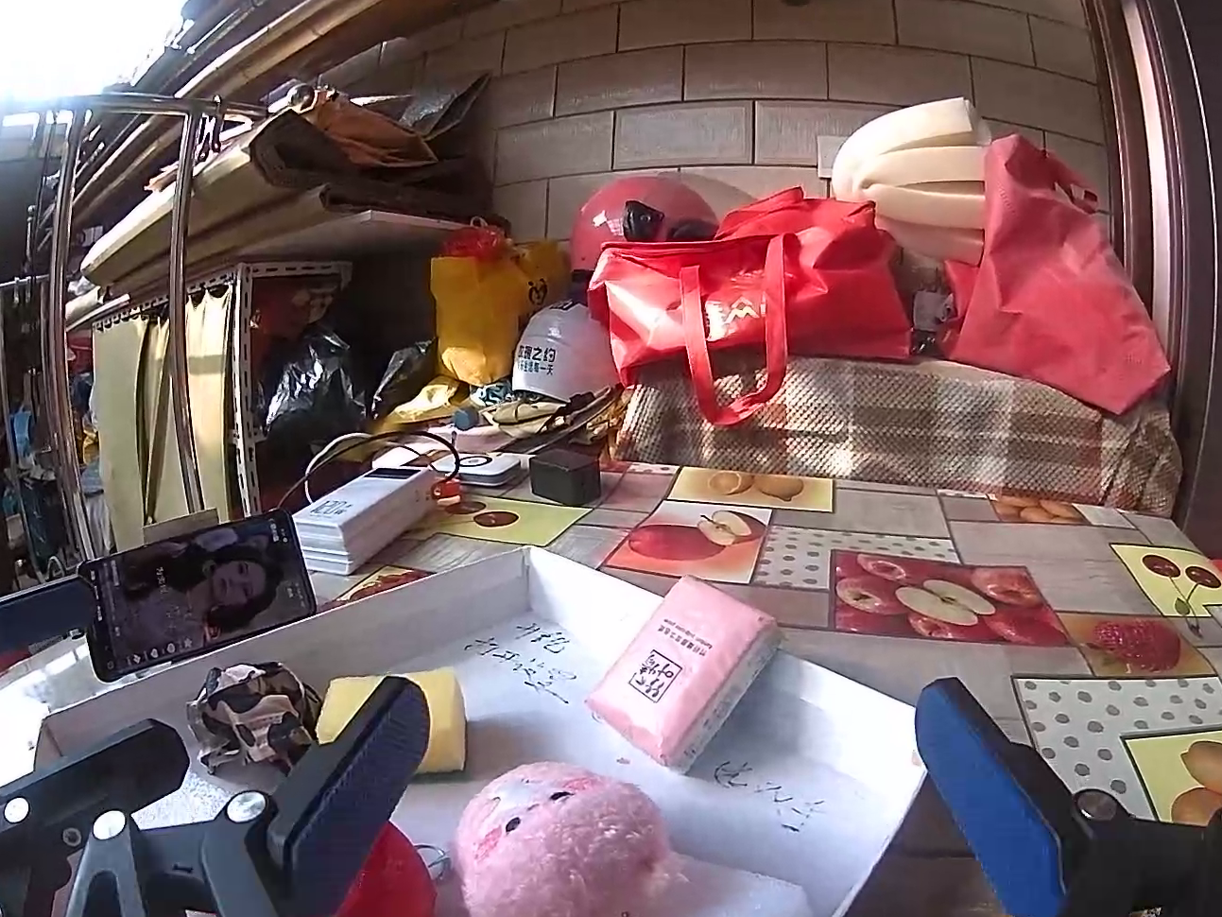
Query: If the two were slid sideways, each keeping its distance from the camera, until they overlapped in the picture, which of the pink plush ball or the red helmet would be on top?
Result: the pink plush ball
Query: Turn the image a quarter turn counterclockwise. Which of the pink plush ball or the red helmet would then be further left?
Result: the red helmet
Query: Would the pink plush ball need a longer hook than the pink tissue pack to pull it in to the camera?
Result: no
Query: If the camera's near clipping plane were pushed steadily outward, which of the red helmet or the pink tissue pack would get clipped first?
Result: the pink tissue pack
Query: Would lifting the plaid cover @ (906, 423) straight up in the picture leave it on the right side of the image?
Result: yes
